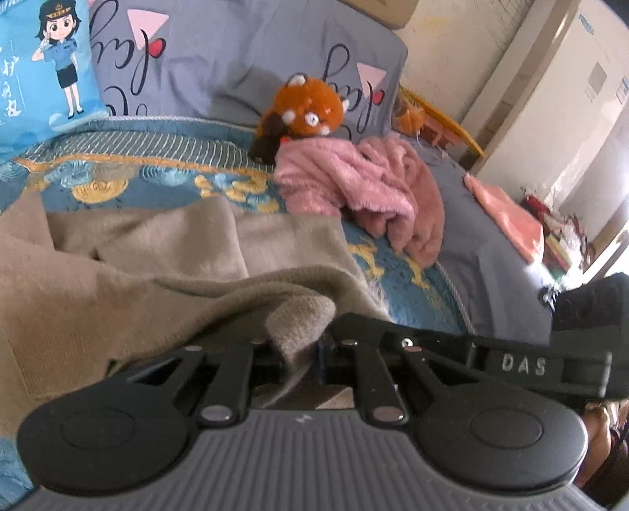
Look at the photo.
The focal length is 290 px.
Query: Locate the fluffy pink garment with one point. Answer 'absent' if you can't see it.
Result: x=366, y=185
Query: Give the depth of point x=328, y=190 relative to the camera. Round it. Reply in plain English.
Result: Maybe 52 cm.
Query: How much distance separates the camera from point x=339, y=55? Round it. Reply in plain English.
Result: Estimated at 65 cm.
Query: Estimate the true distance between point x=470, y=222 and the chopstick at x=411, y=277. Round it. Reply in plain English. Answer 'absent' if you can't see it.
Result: absent
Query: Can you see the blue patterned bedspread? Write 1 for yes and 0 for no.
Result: 1
